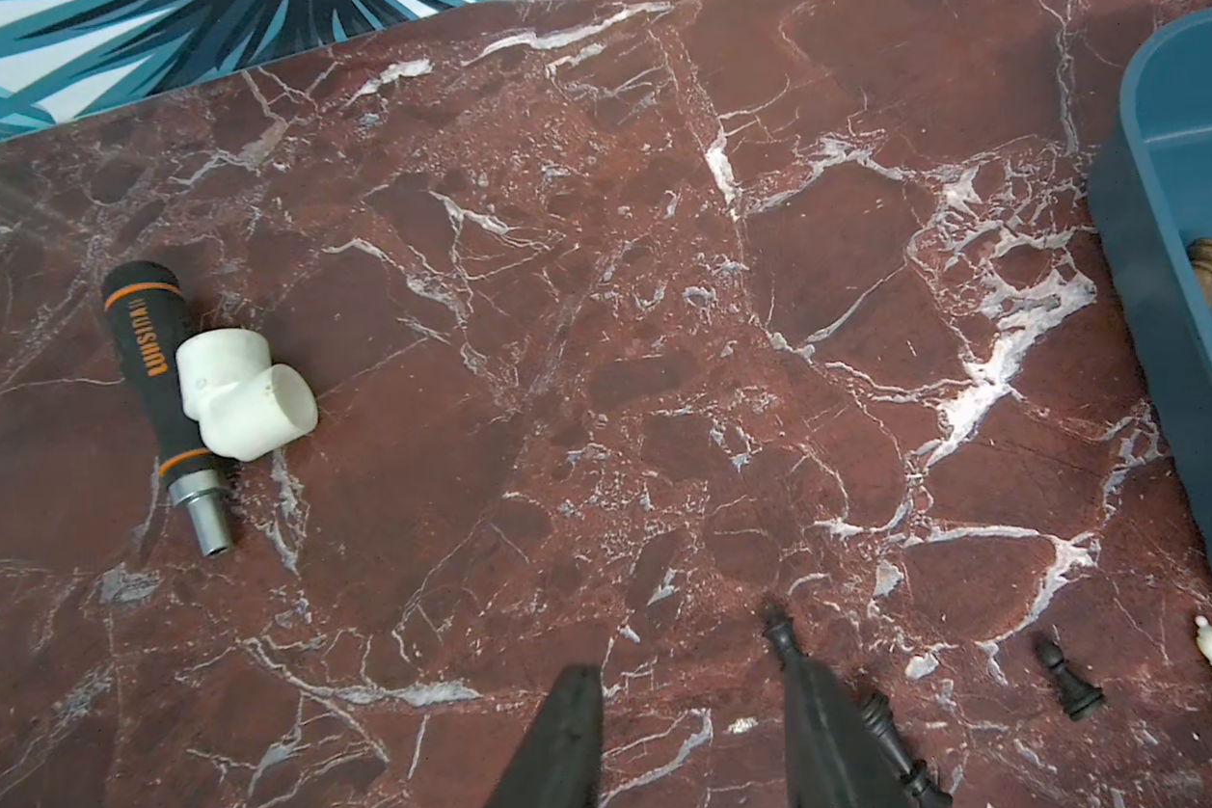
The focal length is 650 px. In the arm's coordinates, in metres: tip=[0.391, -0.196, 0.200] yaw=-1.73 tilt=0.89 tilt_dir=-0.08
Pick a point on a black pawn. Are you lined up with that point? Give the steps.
Black pawn: pixel (1080, 699)
Spot straight below the gripper: (734, 646)
Gap right in the picture ~ 0.125 m
Gap up in the picture ~ -0.016 m
Picture right, in the arm's axes = (cos(yaw), sin(yaw)) = (cos(-1.73), sin(-1.73)) = (-0.159, -0.987)
Picture up, in the arm's axes = (-sin(yaw), cos(yaw)) = (0.987, -0.159)
Move = gap right * picture right + gap up * picture up = 0.125 * (-0.159, -0.987) + (-0.016) * (0.987, -0.159) = (-0.036, -0.121) m
New position = tip + move = (0.391, -0.196) + (-0.036, -0.121) = (0.355, -0.317) m
Distance to move = sqrt((-0.036)**2 + (-0.121)**2) = 0.126 m
Lined up (within 0.02 m)? 0.126 >= 0.02, so no
